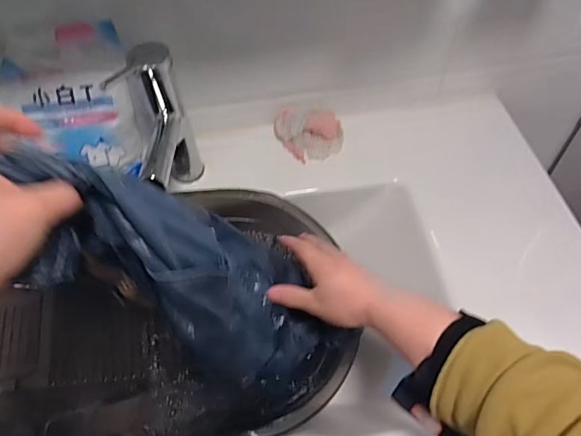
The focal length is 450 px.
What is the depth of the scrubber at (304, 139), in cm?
66.5
